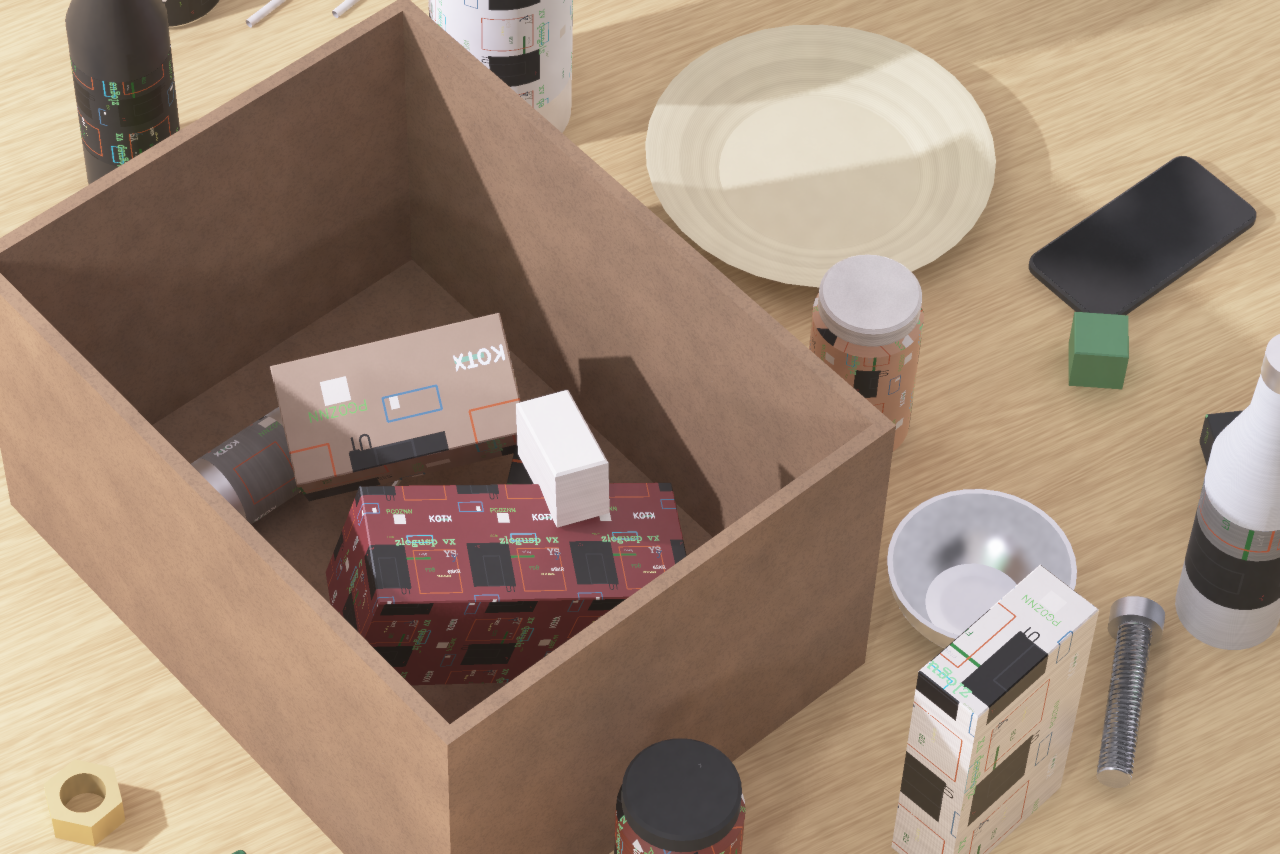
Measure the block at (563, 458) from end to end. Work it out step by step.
Real size: about 7.0 cm
Edges: (532, 400), (594, 516)
Apparent size = sqrt((594 - 532)^2 + (516 - 400)^2) = 132 px
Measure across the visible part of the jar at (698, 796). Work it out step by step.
Real size: about 6.3 cm
Edges: (617, 796), (743, 796)
Apparent size = 743 - 617 = 126 px
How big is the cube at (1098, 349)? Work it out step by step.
Real size: about 4.3 cm
Edges: (1095, 387), (1101, 314)
Apparent size = sqrt((1101 - 1095)^2 + (387 - 314)^2) = 73 px
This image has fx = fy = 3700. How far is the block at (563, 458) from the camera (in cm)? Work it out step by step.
Distance from the camera = focal length * real size / apparent size = 3700 * 7.0 / 132 = 196.2 cm
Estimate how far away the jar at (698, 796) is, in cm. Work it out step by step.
Distance from the camera = focal length * real size / apparent size = 3700 * 6.3 / 126 = 185.0 cm
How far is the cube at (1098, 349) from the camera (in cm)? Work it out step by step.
Distance from the camera = focal length * real size / apparent size = 3700 * 4.3 / 73 = 217.9 cm
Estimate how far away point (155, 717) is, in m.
2.049
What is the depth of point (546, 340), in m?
2.162
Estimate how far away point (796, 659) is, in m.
2.012
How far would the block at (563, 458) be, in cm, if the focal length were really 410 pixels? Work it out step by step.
Distance from the camera = focal length * real size / apparent size = 410 * 7.0 / 132 = 21.7 cm
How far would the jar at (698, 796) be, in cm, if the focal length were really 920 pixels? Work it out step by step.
Distance from the camera = focal length * real size / apparent size = 920 * 6.3 / 126 = 46.0 cm
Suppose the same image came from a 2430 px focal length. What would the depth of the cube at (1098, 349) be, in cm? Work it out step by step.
Distance from the camera = focal length * real size / apparent size = 2430 * 4.3 / 73 = 143.1 cm
